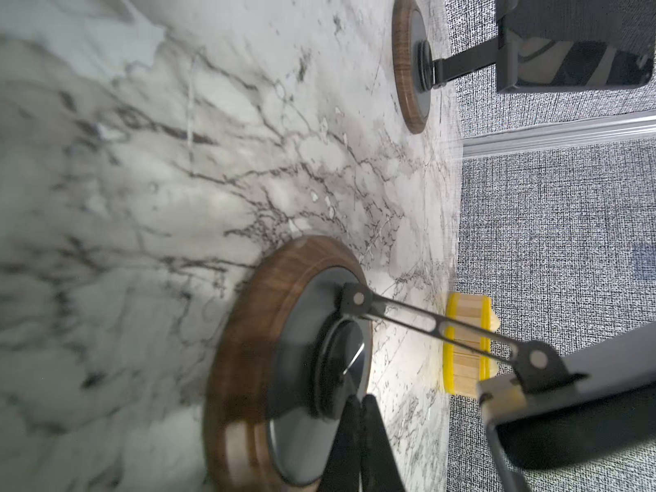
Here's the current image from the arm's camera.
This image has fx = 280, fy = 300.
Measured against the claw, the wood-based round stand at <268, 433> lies left.
